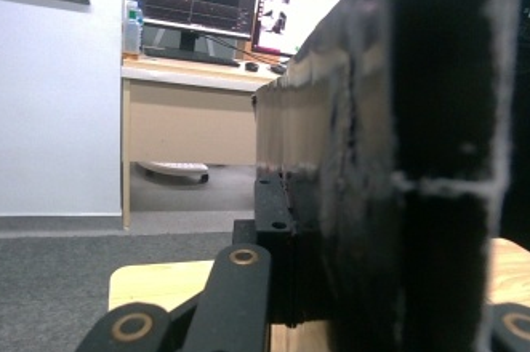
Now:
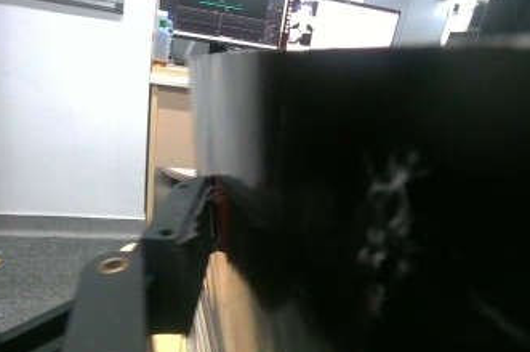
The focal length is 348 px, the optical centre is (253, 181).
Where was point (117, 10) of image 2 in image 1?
[83, 0]
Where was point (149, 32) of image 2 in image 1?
[118, 24]
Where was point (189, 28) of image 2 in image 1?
[159, 15]
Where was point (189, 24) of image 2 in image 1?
[159, 12]
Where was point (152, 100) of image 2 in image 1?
[124, 94]
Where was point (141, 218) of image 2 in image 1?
[118, 214]
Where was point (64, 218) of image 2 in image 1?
[37, 217]
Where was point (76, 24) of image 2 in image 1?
[38, 15]
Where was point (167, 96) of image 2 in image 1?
[139, 90]
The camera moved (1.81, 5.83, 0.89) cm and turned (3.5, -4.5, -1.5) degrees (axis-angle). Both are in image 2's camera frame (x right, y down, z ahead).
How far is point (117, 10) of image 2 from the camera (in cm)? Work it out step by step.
Match in image 1: (83, 0)
Lens distortion: small
Without the rotation = (83, 0) rotated by (-3.5, 4.5, 1.5) degrees = (124, 28)
Parallax in y = 28 - 10 = 18 px
Pixels from centre = 28 - 181 = -153 px
Depth = (focal length * move down - pixels from centre * move ahead) / parallax = (348 * 5.83 - (-153) * 0.89) / 18 = (2028.84 - (-136.17)) / 18 = 2165.01 / 18 = 120.3 cm
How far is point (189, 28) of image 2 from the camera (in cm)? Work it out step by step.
Match in image 1: (159, 15)
Lens distortion: small
Without the rotation = (159, 15) rotated by (-3.5, 4.5, 1.5) degrees = (194, 41)
Parallax in y = 41 - 28 = 13 px
Pixels from centre = 41 - 181 = -140 px
Depth = (focal length * move down - pixels from centre * move ahead) / parallax = (348 * 5.83 - (-140) * 0.89) / 13 = (2028.84 - (-124.6)) / 13 = 2153.44 / 13 = 165.6 cm
